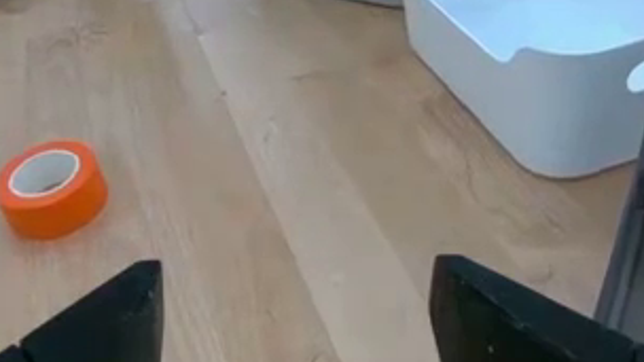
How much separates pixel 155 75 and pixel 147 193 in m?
0.135

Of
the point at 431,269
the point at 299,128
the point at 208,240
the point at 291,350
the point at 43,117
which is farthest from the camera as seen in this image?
the point at 43,117

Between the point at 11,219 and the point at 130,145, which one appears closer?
the point at 11,219

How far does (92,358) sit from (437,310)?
0.057 metres

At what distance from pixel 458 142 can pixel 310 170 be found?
0.086 m

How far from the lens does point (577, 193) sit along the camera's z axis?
0.364 metres

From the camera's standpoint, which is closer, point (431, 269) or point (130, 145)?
point (431, 269)

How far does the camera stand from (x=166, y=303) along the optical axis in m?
0.332

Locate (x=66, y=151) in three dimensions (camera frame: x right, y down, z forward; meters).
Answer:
(-0.153, -0.018, 0.393)

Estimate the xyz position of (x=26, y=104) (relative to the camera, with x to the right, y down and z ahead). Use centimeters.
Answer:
(-22.3, -5.7, 48.8)

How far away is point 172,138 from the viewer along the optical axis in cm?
43.5

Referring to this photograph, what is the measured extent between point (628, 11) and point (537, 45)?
5.8 cm

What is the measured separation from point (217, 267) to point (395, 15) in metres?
0.265

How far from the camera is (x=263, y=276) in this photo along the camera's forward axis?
0.341 meters

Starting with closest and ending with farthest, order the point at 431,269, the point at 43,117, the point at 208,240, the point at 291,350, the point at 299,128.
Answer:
the point at 291,350 < the point at 431,269 < the point at 208,240 < the point at 299,128 < the point at 43,117

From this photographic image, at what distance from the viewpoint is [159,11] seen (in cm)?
57.8

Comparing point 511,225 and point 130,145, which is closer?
point 511,225

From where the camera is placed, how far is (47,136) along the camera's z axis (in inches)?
17.84

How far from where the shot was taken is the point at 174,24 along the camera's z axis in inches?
21.93

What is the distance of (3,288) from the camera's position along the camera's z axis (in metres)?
0.349

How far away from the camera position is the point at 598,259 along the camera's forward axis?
330mm

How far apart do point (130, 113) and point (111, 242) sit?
127 millimetres

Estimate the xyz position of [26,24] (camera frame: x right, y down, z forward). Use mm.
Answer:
(-272, -144, 594)
